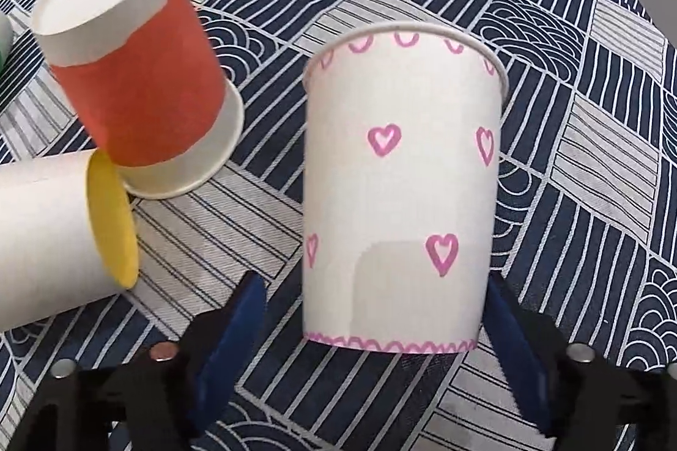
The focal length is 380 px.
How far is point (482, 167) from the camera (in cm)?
10.0
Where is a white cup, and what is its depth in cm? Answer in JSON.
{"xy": [403, 102], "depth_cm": 9.5}
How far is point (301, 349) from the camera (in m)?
0.125
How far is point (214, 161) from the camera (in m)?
0.150
